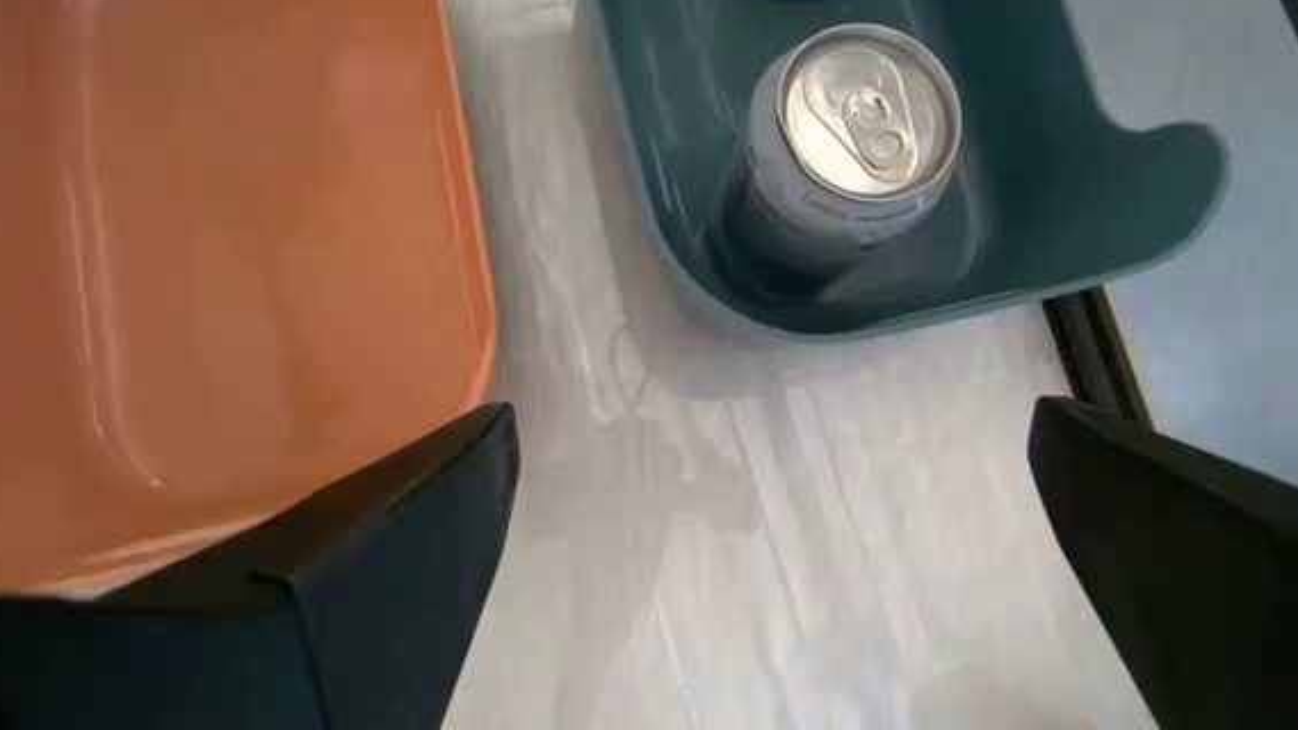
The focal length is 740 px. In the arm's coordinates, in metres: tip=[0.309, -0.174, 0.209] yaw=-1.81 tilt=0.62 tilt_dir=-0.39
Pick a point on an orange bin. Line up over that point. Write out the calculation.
Orange bin: at (240, 320)
Spot straight below the gripper: (685, 490)
Offset right in the image ≈ -0.180 m
Offset up in the image ≈ 0.064 m
Image right, in the arm's axes = (cos(yaw), sin(yaw)) = (cos(-1.81), sin(-1.81)) = (-0.237, -0.972)
Image up, in the arm's axes = (-sin(yaw), cos(yaw)) = (0.972, -0.237)
Move = offset right × image right + offset up × image up = -0.180 × (-0.237, -0.972) + 0.064 × (0.972, -0.237) = (0.105, 0.160) m
Target = tip + move = (0.309, -0.174) + (0.105, 0.160) = (0.414, -0.014) m
Length of the move = √(0.105² + 0.160²) = 0.191 m
Already lined up (within 0.02 m)? 0.191 ≥ 0.02, so no
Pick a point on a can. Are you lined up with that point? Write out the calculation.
Can: at (854, 135)
Spot straight below the gripper: (685, 490)
Offset right in the image ≈ 0.037 m
Offset up in the image ≈ 0.092 m
Image right, in the arm's axes = (cos(yaw), sin(yaw)) = (cos(-1.81), sin(-1.81)) = (-0.237, -0.972)
Image up, in the arm's axes = (-sin(yaw), cos(yaw)) = (0.972, -0.237)
Move = offset right × image right + offset up × image up = 0.037 × (-0.237, -0.972) + 0.092 × (0.972, -0.237) = (0.081, -0.058) m
Target = tip + move = (0.309, -0.174) + (0.081, -0.058) = (0.390, -0.232) m
Length of the move = √(0.081² + (-0.058)²) = 0.100 m
Lined up (within 0.02 m)? 0.100 ≥ 0.02, so no
